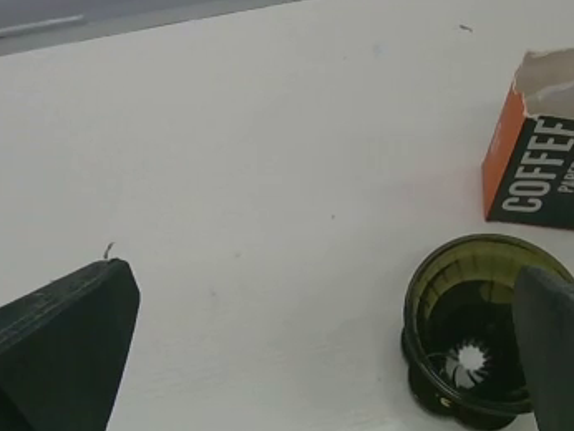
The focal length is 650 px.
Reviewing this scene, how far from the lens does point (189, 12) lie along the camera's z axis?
1.984 feet

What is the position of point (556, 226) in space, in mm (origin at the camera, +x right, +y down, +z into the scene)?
(200, 8, 466)

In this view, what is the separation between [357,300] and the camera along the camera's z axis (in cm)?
45.5

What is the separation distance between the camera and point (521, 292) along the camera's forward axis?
0.462ft

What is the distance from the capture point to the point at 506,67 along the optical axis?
547mm

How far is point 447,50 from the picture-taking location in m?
0.559

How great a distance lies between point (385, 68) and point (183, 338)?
28.1cm

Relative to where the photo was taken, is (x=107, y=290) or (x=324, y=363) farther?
(x=324, y=363)

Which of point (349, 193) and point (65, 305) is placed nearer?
point (65, 305)

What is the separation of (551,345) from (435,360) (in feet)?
1.025

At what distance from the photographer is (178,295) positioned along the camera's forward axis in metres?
0.465

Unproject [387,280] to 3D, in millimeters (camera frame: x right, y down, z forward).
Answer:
(72, 47, 460)

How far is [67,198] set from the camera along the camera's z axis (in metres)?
0.509

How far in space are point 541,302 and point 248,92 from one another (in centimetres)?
44.9

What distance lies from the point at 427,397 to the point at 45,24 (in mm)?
465

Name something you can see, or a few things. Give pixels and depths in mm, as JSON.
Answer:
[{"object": "dark green dripper", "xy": [471, 329], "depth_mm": 427}]

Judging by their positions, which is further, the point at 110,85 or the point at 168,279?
the point at 110,85

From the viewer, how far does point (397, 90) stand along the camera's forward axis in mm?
542
